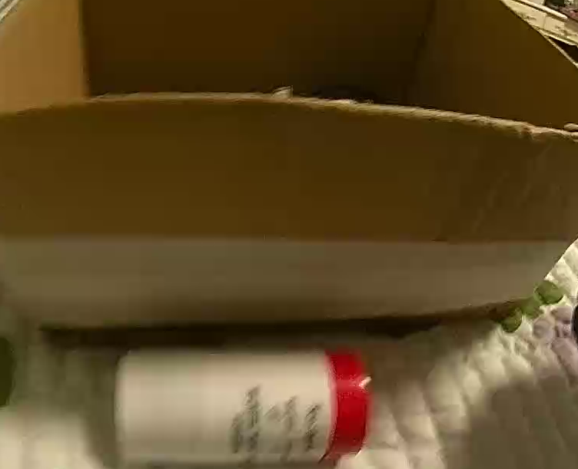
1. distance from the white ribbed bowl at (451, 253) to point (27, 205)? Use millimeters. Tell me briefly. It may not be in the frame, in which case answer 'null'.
null
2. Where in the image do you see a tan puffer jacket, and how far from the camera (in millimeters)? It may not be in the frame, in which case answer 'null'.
null
3. Any idea how far point (281, 213) is from point (0, 153)? Use millimeters. Tell me briefly.
My estimate is 73 mm.
